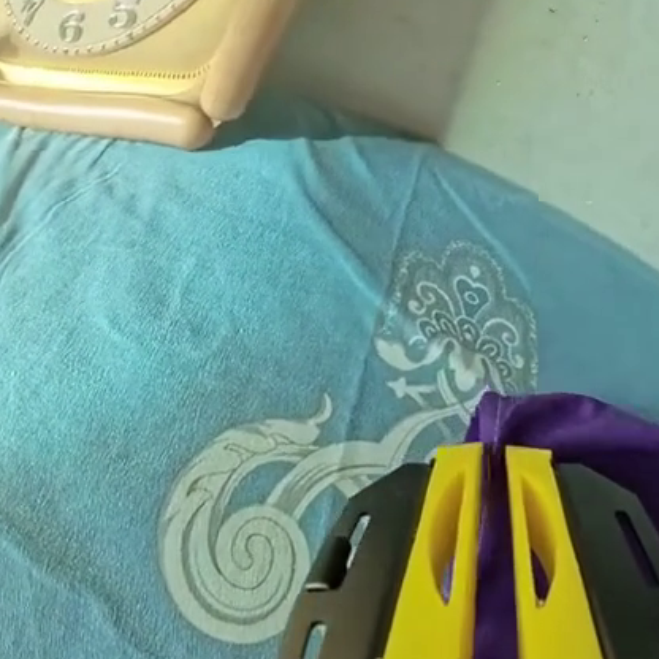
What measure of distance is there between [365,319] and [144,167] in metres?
0.204

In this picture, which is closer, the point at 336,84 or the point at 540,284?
the point at 540,284

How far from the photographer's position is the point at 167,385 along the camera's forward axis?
227mm

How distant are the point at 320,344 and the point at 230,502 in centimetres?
9.8

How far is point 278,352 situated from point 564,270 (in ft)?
0.798

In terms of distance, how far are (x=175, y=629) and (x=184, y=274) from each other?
0.186 m

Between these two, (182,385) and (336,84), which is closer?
(182,385)

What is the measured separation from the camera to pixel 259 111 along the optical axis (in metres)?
0.370

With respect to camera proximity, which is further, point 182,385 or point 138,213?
point 138,213

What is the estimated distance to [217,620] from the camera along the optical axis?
0.540 feet

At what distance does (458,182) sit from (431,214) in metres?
0.061

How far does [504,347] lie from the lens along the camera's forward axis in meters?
0.275

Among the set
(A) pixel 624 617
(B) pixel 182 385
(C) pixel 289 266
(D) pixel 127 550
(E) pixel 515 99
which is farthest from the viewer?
(E) pixel 515 99

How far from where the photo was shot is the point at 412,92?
382 mm

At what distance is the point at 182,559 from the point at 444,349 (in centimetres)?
18.2

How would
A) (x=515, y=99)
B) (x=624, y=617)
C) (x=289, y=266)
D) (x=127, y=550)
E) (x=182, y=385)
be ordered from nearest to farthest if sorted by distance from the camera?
(x=624, y=617)
(x=127, y=550)
(x=182, y=385)
(x=289, y=266)
(x=515, y=99)

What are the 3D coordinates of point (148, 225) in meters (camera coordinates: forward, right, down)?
(0.289, -0.118, -0.069)

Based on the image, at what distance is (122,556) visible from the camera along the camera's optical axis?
176 mm

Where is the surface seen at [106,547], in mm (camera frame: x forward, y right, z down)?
(178, -106, 85)

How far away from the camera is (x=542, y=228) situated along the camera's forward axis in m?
0.364

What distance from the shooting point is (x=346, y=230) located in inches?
12.14

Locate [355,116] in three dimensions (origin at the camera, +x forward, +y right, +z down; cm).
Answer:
(39.8, 1.1, -19.2)

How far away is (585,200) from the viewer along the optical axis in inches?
15.00
